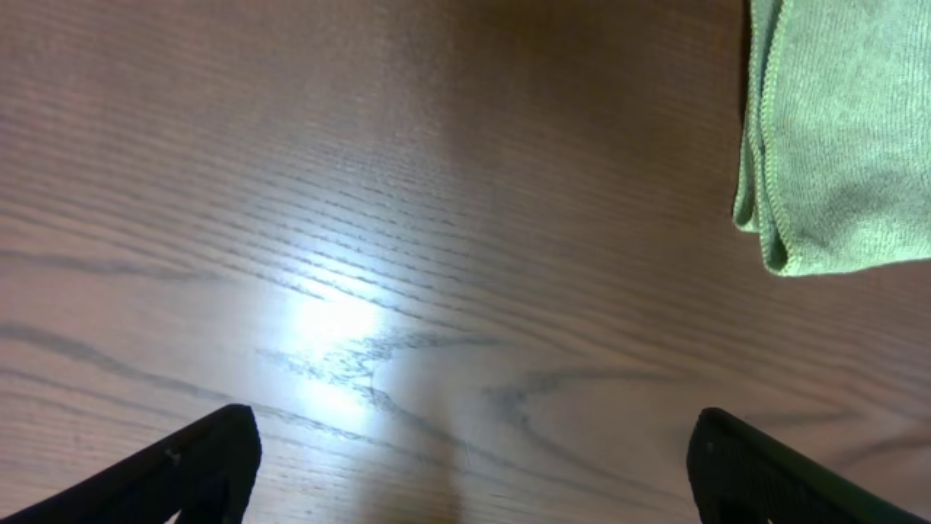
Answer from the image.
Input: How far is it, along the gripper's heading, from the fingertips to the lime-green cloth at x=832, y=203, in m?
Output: Roughly 0.138 m ahead of the tips.
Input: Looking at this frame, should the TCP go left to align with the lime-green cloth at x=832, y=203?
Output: no
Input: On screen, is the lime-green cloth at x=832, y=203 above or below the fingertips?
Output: The lime-green cloth at x=832, y=203 appears above the fingertips in the 2D image.
